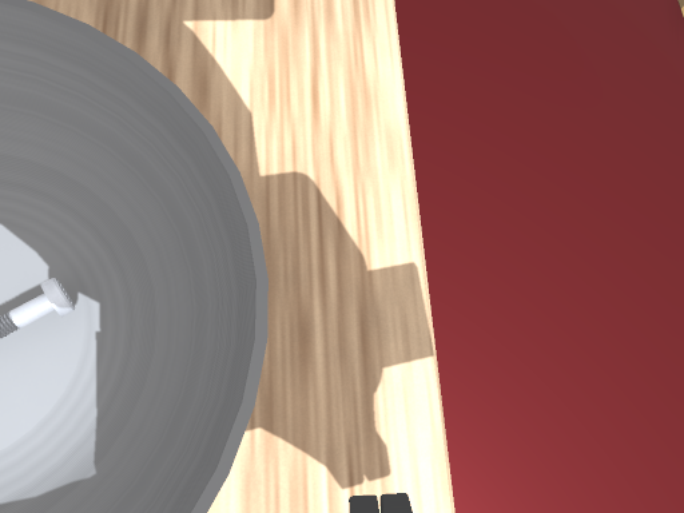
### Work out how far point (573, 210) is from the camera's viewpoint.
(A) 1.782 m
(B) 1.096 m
B

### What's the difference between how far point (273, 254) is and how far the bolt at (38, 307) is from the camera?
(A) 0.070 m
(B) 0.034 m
B

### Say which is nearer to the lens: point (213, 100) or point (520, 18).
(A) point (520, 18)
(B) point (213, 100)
B

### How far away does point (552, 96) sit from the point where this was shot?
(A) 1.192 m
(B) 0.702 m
A

